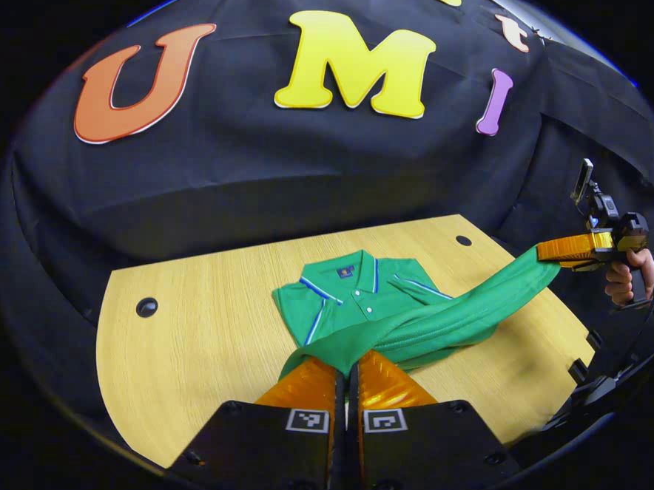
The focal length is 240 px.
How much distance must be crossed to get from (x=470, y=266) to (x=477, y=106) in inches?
20.32

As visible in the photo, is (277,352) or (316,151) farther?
(316,151)

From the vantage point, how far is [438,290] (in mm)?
452

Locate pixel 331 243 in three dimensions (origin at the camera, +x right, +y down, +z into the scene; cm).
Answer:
(1.1, -0.4, 57.8)

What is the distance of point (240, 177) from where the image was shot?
0.429m

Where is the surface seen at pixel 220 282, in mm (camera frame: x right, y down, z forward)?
(-224, 87, 455)

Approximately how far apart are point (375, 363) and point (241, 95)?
1.566ft

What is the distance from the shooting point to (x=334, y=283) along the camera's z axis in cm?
46.8

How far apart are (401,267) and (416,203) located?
0.256 m

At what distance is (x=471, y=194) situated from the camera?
2.349 feet

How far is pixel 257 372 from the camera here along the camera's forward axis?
1.015 feet

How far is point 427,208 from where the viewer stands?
0.676 m

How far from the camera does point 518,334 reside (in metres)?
0.347

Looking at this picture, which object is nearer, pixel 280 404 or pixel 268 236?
pixel 280 404

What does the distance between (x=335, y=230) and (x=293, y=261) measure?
161 millimetres

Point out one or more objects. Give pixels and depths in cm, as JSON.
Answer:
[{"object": "green polo shirt", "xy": [360, 295], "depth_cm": 44.8}, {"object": "wooden table", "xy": [197, 335], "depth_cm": 34.8}]

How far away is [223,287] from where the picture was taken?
447mm

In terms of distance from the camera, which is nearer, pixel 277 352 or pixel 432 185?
pixel 277 352
